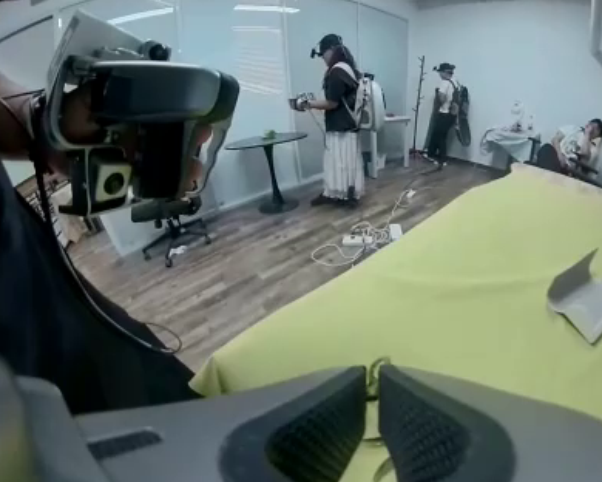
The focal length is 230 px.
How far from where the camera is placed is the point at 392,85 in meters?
3.04

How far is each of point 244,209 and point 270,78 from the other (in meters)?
1.47

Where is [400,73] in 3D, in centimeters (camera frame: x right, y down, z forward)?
(140.6, -271.2, 300.5)

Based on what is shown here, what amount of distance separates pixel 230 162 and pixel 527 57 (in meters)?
3.78

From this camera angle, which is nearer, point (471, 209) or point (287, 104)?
point (471, 209)

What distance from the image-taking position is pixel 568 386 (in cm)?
11.6

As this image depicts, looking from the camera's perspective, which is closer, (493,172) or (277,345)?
(277,345)

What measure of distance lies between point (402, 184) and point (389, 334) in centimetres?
274.7

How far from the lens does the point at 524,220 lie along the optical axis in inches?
15.29

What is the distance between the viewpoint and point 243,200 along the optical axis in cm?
275.9

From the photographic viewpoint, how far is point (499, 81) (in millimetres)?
1950

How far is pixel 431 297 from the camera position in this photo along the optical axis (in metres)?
0.29

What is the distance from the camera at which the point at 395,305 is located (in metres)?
0.29

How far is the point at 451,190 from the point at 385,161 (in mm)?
1369

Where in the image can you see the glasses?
(372, 366)

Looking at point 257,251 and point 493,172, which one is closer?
point 257,251

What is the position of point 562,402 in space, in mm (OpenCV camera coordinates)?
(258, 176, 109)

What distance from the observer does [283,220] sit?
7.500 feet
